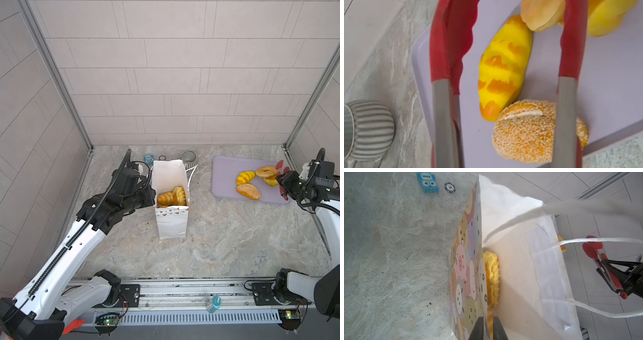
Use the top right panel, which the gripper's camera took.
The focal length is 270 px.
<question>Determine whether the striped loaf located at [505, 65] is narrower than 2.8 cm. Reply YES or NO.</question>
<answer>NO</answer>
<question>Who's farther from the camera here, the sesame bun located at [535, 132] or the striped loaf located at [505, 65]?</question>
<answer>striped loaf</answer>
